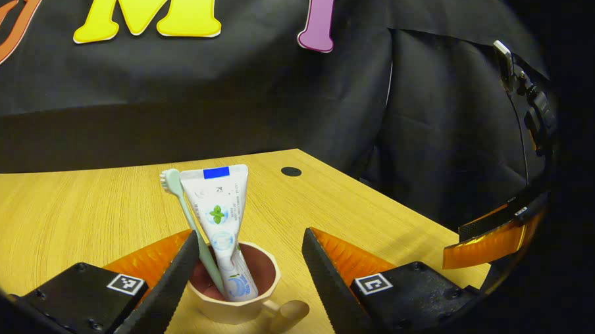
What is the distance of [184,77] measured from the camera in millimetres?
372

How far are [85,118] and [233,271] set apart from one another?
18.46 inches

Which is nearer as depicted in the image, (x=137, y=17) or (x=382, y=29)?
(x=137, y=17)

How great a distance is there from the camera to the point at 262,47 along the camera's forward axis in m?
0.44

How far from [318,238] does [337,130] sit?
66.7 centimetres

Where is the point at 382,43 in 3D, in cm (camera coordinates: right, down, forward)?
(36.3, -52.4, 64.6)

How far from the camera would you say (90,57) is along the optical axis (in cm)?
20.7

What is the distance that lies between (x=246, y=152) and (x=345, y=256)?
0.51 metres

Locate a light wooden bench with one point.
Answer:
(52, 217)

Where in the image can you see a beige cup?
[232, 312]

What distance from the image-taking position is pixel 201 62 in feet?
1.23

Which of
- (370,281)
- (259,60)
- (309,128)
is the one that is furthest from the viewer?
(309,128)

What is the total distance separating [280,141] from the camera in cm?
63.4

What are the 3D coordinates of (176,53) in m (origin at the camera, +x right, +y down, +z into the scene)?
(-0.247, -0.274, 0.329)

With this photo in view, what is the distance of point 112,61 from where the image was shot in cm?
24.8

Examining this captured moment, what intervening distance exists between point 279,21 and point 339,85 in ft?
1.04

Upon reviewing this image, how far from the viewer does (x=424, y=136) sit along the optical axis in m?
0.68

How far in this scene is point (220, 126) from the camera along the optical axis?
0.49m

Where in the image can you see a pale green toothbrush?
(183,204)

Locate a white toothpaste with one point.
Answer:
[220,217]

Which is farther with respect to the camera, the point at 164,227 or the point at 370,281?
the point at 164,227
